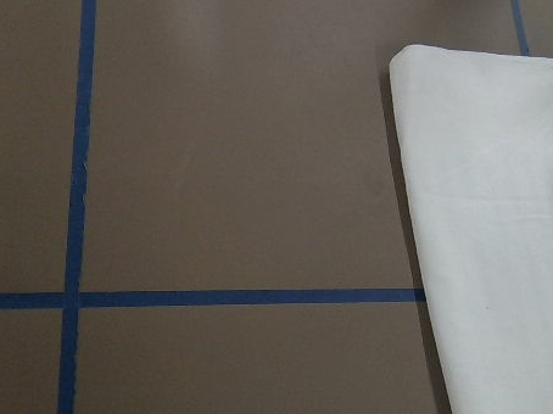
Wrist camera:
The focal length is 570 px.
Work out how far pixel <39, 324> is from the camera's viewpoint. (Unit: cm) 35.5 cm
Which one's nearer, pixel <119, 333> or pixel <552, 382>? Pixel <119, 333>
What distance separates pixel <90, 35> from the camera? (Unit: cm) 42.5 cm
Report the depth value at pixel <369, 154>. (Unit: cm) 45.8 cm
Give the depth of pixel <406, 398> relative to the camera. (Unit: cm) 39.9 cm
